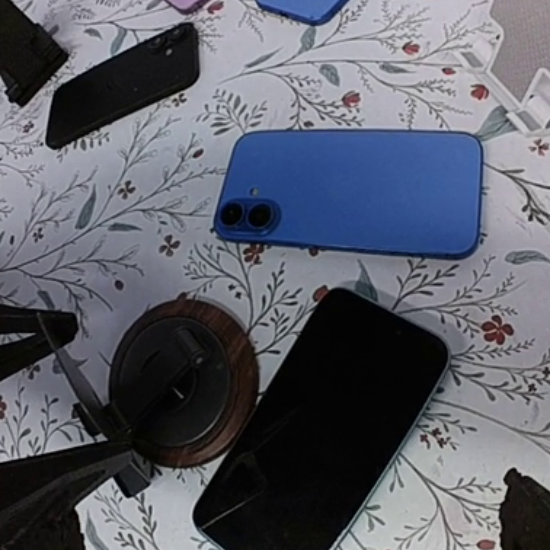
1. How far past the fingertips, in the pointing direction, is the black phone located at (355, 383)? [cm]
12 centimetres
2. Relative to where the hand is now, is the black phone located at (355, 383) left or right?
right
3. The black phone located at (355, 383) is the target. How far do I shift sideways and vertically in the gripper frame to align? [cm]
right by 3 centimetres; down by 6 centimetres
